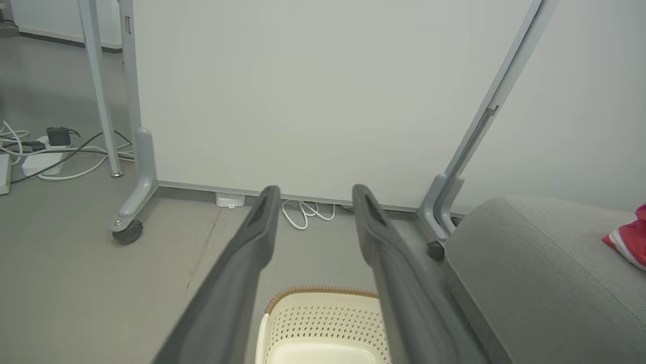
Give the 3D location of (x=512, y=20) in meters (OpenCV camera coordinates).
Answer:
(0.511, -0.419, 0.639)

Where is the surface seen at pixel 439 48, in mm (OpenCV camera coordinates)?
(315, -344, 658)

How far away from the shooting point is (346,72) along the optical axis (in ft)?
2.162

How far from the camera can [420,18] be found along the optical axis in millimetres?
612

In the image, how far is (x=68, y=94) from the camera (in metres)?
1.157

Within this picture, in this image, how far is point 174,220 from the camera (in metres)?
0.731

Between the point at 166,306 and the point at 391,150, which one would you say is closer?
the point at 166,306

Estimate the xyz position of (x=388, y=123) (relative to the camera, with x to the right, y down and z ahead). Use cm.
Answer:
(20.0, -15.8, 75.3)

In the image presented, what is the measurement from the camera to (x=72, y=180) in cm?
77.3

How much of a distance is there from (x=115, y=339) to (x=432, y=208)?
0.981 metres

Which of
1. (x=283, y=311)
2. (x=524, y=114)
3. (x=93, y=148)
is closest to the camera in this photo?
(x=283, y=311)

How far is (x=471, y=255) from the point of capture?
0.603 metres

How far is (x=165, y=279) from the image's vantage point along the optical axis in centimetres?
57.2

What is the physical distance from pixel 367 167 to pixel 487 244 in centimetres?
40.0

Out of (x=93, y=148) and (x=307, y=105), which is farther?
(x=93, y=148)

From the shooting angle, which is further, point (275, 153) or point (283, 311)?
point (275, 153)

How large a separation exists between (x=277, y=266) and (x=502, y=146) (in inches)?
33.64

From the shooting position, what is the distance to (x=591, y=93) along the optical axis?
764 mm

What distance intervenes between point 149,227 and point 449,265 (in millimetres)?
849

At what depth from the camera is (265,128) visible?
27.97 inches

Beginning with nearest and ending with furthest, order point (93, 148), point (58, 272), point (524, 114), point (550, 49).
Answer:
point (58, 272) → point (550, 49) → point (524, 114) → point (93, 148)

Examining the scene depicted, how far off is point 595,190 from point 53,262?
6.146 ft

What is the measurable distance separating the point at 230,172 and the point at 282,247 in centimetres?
28.3
